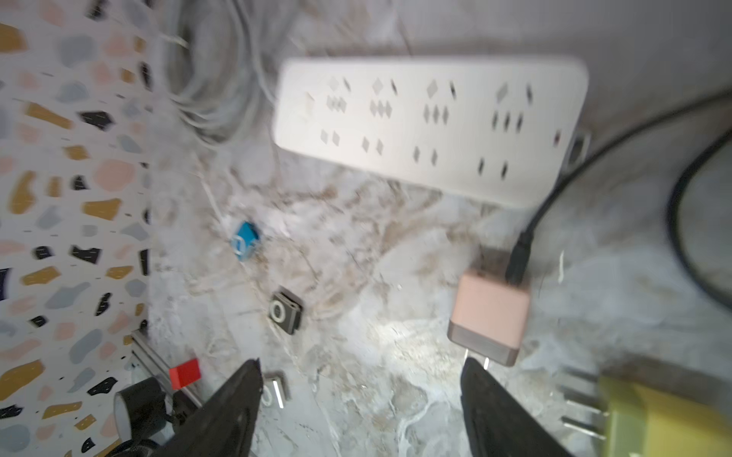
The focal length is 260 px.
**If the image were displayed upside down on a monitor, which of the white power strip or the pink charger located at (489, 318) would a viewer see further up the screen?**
the pink charger

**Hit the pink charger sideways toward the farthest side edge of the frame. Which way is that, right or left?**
left

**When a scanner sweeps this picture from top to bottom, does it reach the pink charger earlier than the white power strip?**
no

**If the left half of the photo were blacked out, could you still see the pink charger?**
yes

